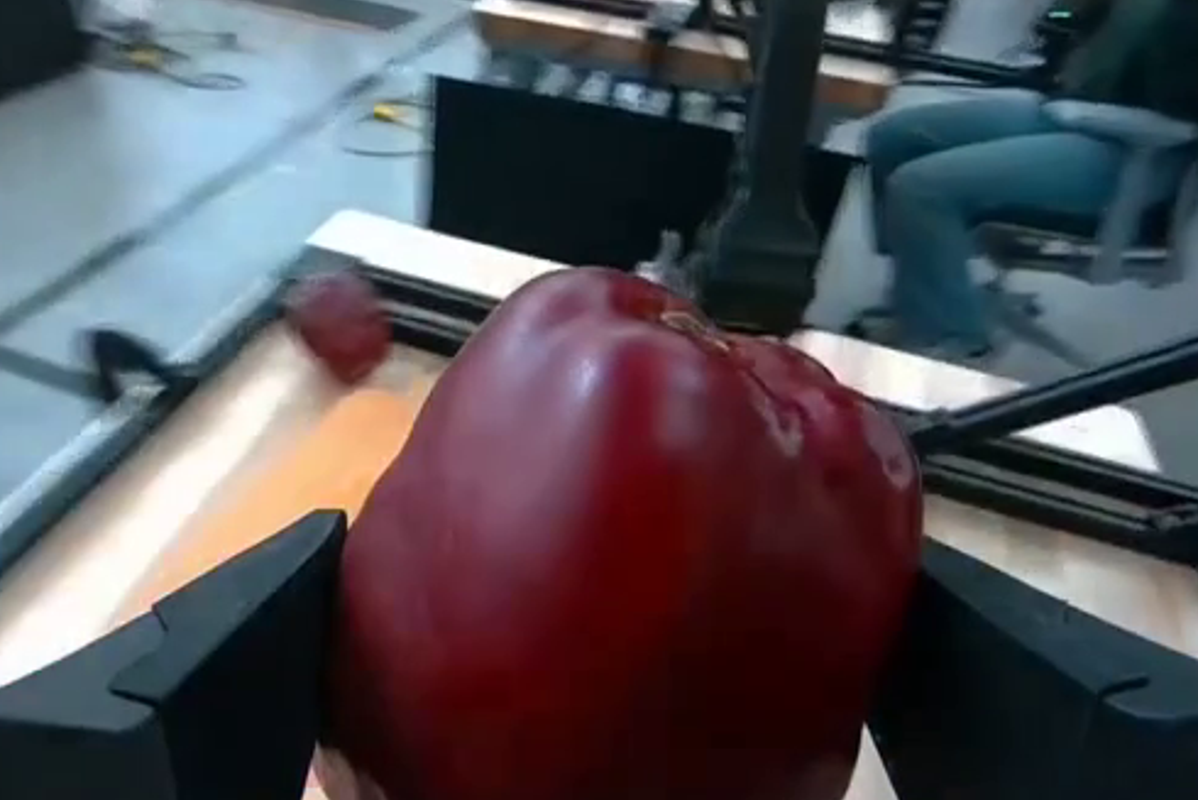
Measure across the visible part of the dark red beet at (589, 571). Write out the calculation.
Real size ≈ 6.2 cm
Opposite edges: (346, 538), (906, 614)
Size in the image = √((906 - 346)² + (614 - 538)²) = 565 px
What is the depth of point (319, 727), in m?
0.093
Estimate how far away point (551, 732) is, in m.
0.075
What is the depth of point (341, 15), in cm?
405.9
